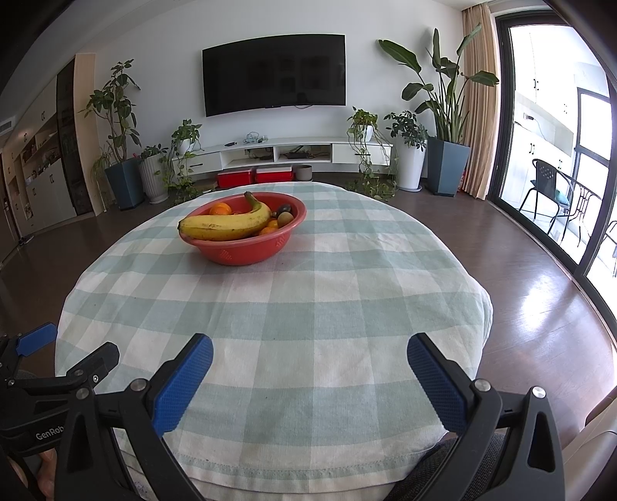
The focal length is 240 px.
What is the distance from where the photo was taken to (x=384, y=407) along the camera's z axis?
0.163 meters

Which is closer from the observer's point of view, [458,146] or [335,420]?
[335,420]

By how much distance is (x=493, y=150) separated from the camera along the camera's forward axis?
160.8cm

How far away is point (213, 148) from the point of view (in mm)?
1918

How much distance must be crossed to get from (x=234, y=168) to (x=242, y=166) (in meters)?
0.144

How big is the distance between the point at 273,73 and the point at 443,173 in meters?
1.814

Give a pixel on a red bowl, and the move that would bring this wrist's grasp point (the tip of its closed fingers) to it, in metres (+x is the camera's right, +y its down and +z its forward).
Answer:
(247,253), offset (-0.080, -0.055, 0.166)

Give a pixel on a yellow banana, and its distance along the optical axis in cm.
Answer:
(226, 226), 29.1 cm

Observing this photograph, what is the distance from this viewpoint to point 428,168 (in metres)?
1.969

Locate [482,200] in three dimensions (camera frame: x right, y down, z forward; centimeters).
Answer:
(188.3, -72.8, 198.5)

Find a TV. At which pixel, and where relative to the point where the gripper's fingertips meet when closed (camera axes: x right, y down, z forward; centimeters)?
(274, 73), offset (-32.0, -179.8, 146.7)

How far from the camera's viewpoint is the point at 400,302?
260mm

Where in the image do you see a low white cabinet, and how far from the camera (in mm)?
[285,152], 2054 mm

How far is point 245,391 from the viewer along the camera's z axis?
0.589 ft

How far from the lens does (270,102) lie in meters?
1.779

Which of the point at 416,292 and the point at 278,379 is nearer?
the point at 278,379

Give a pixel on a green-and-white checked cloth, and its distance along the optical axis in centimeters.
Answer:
(309, 293), 28.0 centimeters

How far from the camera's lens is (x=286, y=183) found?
0.631 m

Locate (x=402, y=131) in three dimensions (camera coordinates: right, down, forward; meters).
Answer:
(0.821, -1.195, 1.718)

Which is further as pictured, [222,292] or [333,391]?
[222,292]

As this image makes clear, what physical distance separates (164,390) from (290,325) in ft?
0.615

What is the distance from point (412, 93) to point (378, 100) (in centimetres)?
55.5
